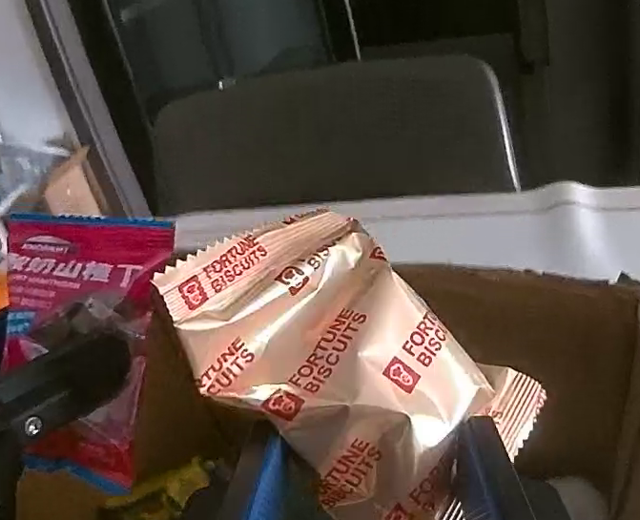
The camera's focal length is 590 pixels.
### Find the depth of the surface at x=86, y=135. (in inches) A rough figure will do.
63in

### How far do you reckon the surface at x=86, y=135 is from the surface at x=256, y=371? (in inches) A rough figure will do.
66in

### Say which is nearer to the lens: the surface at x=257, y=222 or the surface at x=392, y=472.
the surface at x=392, y=472

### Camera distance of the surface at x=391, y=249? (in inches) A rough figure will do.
19in

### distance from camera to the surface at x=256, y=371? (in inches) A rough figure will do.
4in

